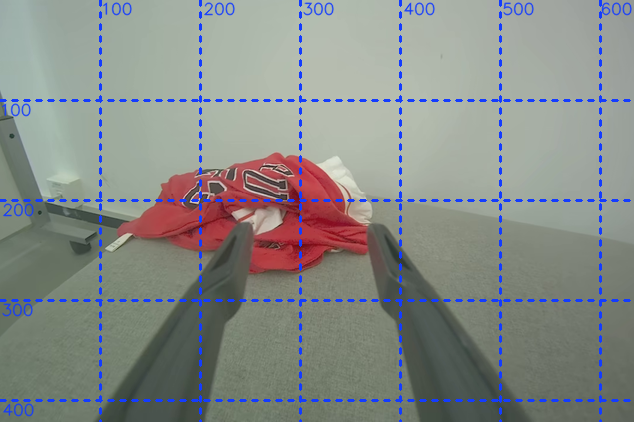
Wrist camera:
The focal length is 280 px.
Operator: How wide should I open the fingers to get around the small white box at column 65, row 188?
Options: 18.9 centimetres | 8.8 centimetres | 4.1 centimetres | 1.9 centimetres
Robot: 8.8 centimetres
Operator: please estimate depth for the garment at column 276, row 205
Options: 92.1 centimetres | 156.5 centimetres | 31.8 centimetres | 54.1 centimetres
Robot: 31.8 centimetres
